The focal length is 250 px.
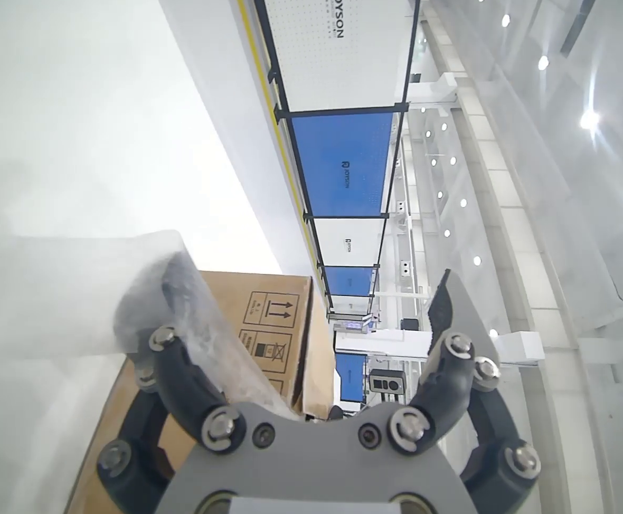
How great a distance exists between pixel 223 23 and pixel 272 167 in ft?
3.419

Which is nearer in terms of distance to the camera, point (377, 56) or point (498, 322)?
point (377, 56)

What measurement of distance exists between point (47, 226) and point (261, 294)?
6.65 inches

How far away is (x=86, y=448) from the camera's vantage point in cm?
19.0

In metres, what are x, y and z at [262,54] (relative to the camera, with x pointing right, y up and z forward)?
(-0.387, 1.588, 1.929)

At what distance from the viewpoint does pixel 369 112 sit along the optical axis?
219.3cm

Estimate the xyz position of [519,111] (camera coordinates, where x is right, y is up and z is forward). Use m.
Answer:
(5.022, 3.528, 5.664)

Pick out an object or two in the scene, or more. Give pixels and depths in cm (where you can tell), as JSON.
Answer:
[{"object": "tape", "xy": [105, 296]}, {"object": "box", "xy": [280, 316], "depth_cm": 23.8}]

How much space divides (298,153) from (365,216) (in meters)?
1.243

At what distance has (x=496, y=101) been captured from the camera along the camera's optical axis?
6.222 metres

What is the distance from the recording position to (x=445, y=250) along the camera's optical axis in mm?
7823

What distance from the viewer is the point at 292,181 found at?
9.420 ft

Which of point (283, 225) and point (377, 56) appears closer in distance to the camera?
point (377, 56)

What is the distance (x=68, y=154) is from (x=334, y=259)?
14.226 ft

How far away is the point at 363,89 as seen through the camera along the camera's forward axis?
2039 mm

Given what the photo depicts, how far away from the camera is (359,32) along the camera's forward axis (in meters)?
1.722

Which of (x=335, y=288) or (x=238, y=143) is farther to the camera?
(x=335, y=288)

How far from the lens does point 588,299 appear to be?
4.491 meters
